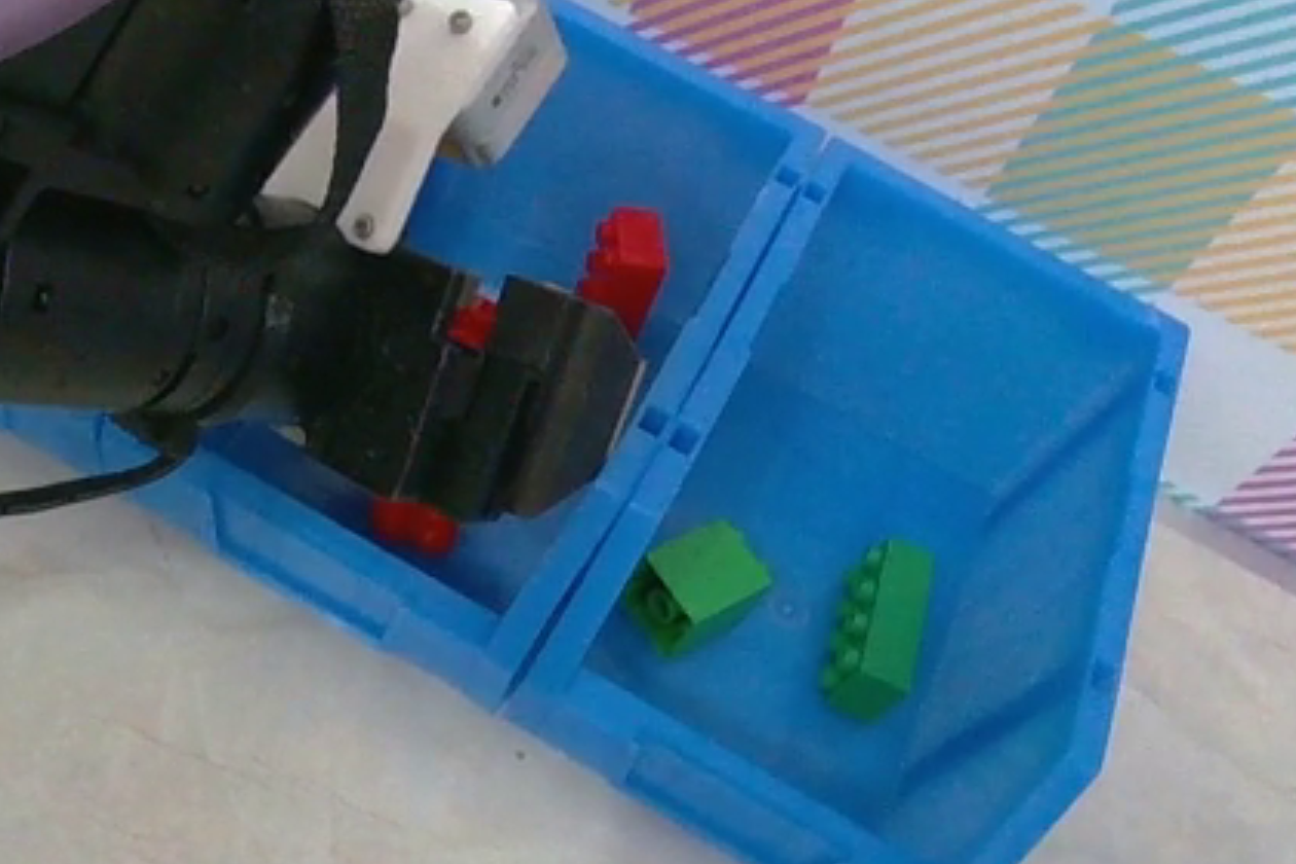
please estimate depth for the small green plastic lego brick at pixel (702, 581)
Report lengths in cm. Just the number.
43.6

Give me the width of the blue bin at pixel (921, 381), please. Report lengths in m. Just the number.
0.149

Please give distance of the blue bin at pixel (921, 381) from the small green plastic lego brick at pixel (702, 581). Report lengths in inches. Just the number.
5.7

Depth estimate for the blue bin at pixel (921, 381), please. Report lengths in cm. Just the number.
50.2

